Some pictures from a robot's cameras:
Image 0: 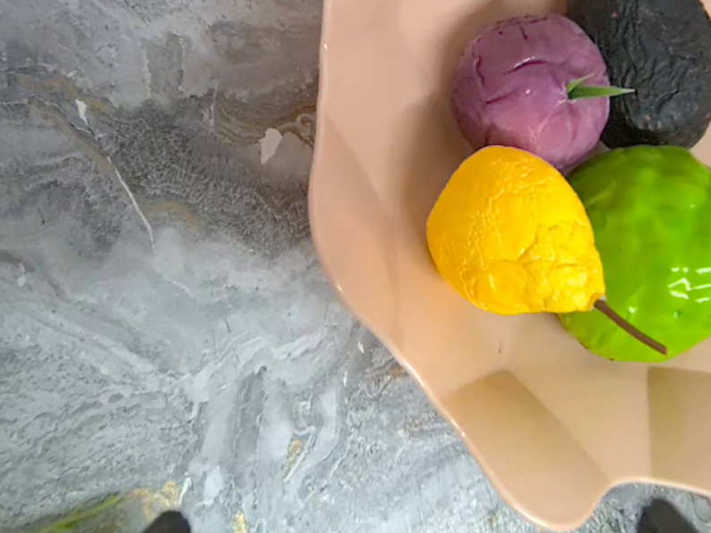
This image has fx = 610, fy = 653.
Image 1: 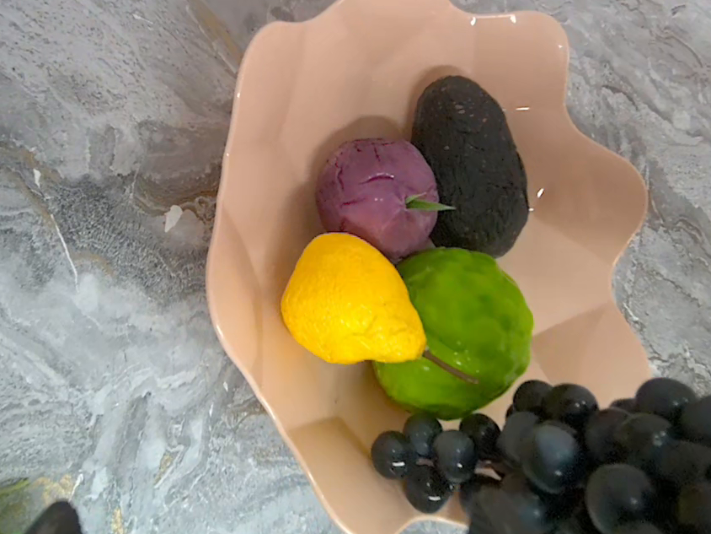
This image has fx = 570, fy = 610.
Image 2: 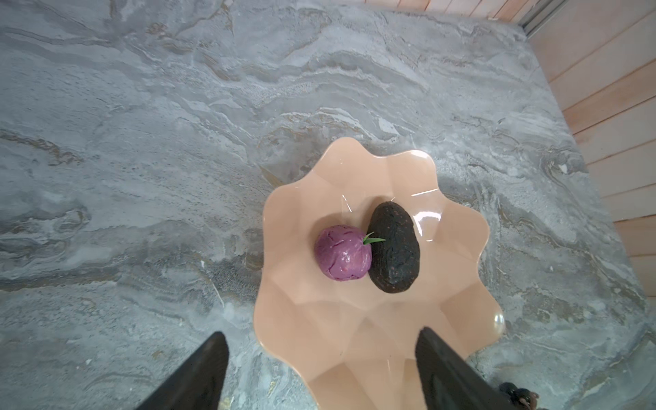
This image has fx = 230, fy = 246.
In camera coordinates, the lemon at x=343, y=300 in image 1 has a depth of 23.0 cm.
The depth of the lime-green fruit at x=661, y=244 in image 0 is 20.0 cm.
